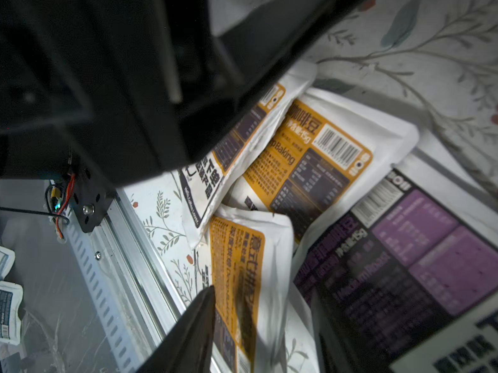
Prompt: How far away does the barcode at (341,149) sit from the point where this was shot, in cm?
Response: 10.3

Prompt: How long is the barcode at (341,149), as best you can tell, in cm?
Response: 2.1

